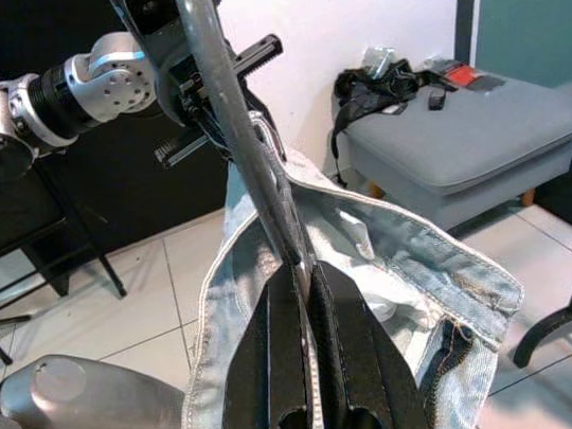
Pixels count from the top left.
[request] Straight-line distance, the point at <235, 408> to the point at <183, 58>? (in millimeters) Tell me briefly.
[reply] The distance separating the point at <235, 408> and the point at <183, 58> is roughly 229 mm.
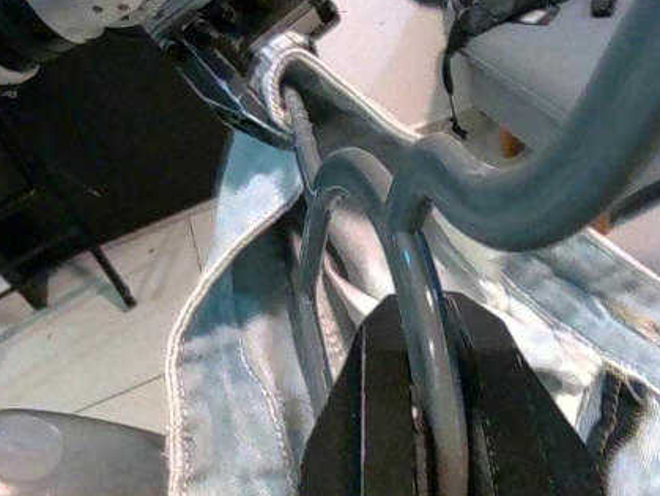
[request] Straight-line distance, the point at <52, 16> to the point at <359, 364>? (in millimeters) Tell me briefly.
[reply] The distance separating the point at <52, 16> and the point at <359, 364> is roughly 299 mm.
